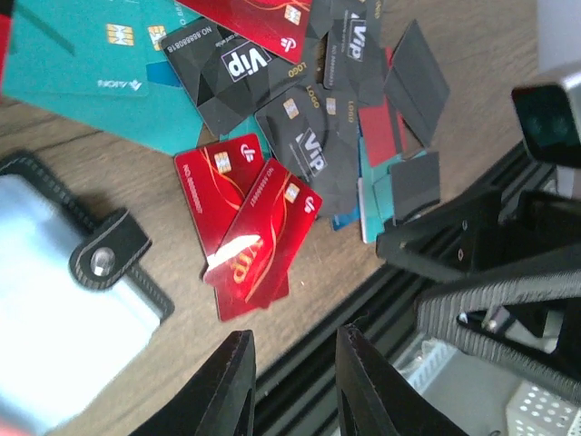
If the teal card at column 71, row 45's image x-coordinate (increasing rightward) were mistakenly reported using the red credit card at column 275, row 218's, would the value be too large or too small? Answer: too large
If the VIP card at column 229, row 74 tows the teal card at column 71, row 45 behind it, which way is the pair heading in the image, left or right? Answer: right
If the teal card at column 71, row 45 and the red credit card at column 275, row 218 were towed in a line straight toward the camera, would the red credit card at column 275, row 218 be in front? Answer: no
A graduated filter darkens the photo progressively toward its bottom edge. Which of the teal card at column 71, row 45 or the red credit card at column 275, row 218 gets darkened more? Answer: the red credit card
